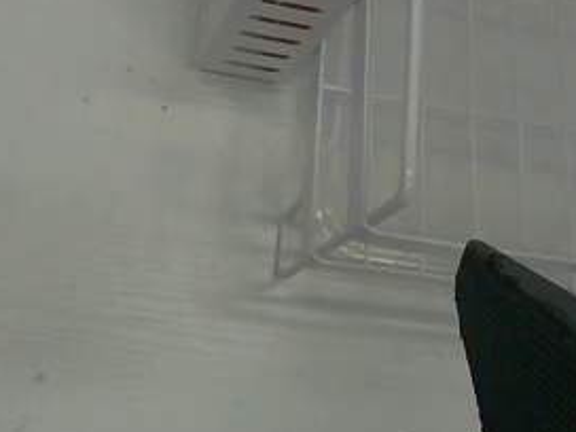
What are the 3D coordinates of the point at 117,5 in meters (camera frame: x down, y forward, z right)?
(-0.107, 0.411, -0.087)

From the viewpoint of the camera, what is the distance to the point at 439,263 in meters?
0.424

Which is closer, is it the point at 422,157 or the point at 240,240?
the point at 240,240

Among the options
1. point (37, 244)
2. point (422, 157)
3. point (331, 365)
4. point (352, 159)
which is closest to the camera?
point (352, 159)

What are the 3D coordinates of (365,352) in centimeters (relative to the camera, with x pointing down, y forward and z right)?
(6.5, 40.4, 3.6)

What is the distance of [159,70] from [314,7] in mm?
101

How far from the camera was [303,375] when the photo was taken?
0.391 m

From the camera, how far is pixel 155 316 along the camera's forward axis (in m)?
0.378

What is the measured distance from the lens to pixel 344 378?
1.303ft

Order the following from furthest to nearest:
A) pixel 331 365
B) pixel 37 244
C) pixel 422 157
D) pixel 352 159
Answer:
1. pixel 422 157
2. pixel 331 365
3. pixel 37 244
4. pixel 352 159

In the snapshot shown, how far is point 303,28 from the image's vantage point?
1.187 ft

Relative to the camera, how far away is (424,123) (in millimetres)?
446

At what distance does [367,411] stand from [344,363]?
0.025m

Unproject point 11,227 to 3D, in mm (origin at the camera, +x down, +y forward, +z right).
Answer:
(5, 368, -125)

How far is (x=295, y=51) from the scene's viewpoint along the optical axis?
1.259 ft

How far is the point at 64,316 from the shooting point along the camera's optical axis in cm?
36.5

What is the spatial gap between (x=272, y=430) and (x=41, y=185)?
0.154 meters

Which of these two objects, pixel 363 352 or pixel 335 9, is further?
pixel 363 352

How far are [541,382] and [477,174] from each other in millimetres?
350

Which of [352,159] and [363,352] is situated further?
[363,352]

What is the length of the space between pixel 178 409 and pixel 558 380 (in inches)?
11.35

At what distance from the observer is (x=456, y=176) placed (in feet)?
1.455

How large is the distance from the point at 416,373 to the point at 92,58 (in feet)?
0.724
